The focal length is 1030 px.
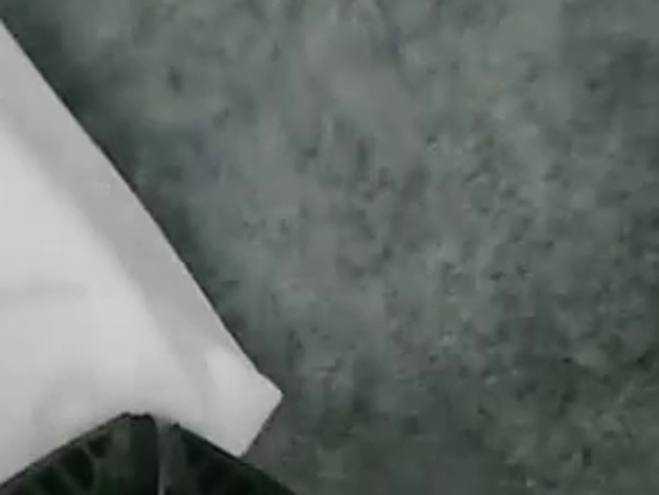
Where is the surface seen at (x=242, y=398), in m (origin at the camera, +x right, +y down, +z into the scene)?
(-0.011, 0.019, 0.132)

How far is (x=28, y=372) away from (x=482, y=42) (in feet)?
0.229

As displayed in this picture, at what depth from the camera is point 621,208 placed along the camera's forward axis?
14.1 cm

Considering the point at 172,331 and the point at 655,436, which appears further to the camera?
the point at 655,436

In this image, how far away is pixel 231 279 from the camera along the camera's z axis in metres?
0.133

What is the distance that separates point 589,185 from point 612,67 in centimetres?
1.5

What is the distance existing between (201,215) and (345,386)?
3.1 cm

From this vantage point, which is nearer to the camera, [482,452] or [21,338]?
[21,338]

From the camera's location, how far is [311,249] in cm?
13.4

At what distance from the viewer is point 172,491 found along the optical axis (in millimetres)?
116

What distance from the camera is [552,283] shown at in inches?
5.59

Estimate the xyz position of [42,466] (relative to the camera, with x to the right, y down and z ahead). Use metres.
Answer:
(-0.033, 0.025, 0.114)

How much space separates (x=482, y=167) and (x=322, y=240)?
23mm

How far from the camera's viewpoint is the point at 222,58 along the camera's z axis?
0.126m

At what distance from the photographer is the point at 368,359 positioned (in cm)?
13.9

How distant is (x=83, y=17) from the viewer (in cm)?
12.2

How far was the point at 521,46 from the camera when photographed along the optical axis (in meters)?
0.133

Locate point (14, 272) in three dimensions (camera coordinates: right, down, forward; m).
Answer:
(-0.037, 0.003, 0.118)

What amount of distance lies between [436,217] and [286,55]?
2.9cm

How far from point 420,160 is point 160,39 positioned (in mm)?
36
